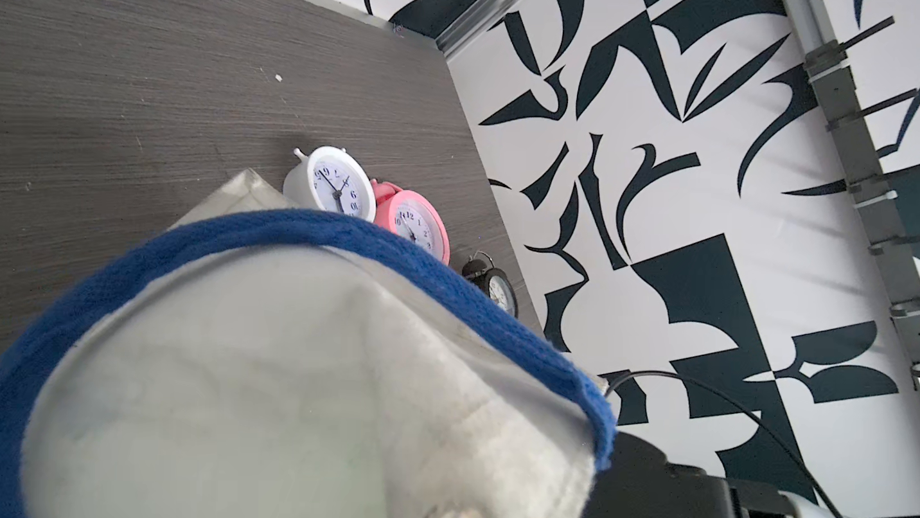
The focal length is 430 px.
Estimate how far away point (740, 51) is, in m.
0.577
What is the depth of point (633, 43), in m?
0.648
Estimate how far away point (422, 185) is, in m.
0.622
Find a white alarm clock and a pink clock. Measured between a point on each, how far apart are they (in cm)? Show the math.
White alarm clock: pixel (327, 182), depth ≈ 42.8 cm
Pink clock: pixel (408, 214), depth ≈ 50.6 cm
Offset in the image plane ≈ 8.1 cm
Depth offset = 50.6 − 42.8 = 7.8 cm
Distance = √(offset in the image plane² + depth offset²) = √(8.1² + 7.8²) = 11.2 cm
